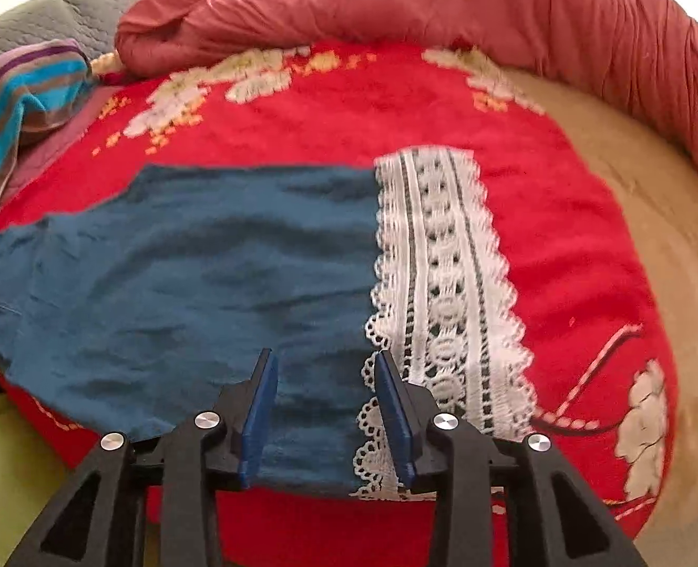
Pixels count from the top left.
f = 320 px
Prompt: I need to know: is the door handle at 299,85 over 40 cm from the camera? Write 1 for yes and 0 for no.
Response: I can't see the door handle here.

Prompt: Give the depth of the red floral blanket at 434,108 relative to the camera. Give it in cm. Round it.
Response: About 30 cm from the camera.

